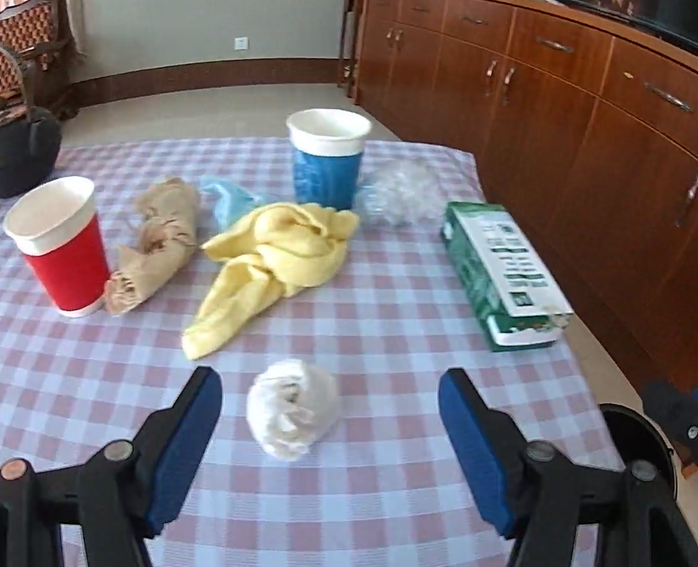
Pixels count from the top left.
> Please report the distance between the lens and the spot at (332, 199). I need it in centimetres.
31.8 cm
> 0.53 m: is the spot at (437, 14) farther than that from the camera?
Yep
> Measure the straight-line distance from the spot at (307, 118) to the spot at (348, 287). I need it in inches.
6.3 in
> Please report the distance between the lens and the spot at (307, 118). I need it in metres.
0.319 m
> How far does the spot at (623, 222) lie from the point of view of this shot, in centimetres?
76.7 cm
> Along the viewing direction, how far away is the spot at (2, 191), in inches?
12.3 in
